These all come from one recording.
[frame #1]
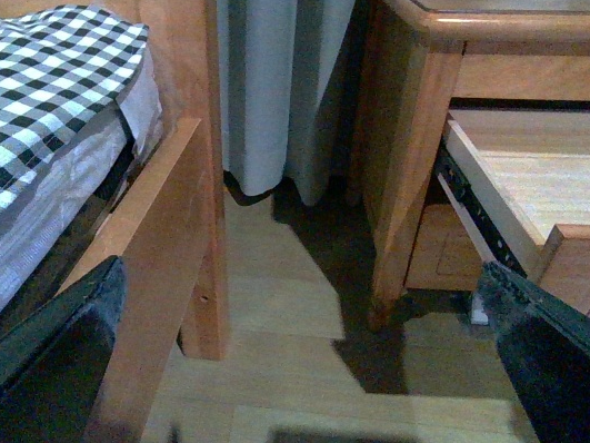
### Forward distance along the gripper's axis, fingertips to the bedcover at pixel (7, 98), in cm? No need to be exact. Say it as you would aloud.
Sixteen centimetres.

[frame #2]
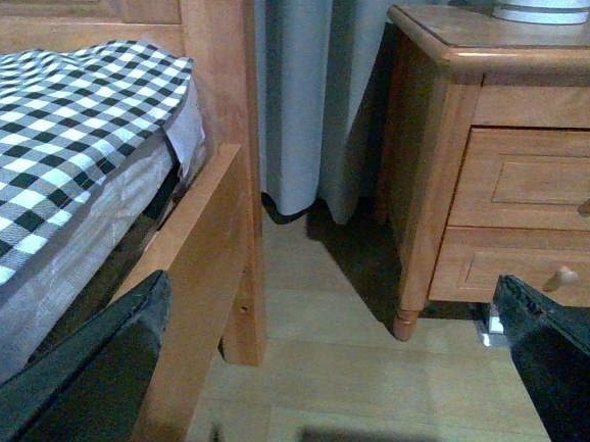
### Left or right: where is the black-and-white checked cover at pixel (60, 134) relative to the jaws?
Left.

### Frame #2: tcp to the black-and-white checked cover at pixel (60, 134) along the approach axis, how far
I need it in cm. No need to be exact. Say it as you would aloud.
Fourteen centimetres.

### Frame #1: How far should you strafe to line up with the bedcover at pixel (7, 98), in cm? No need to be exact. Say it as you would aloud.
Left fifteen centimetres.

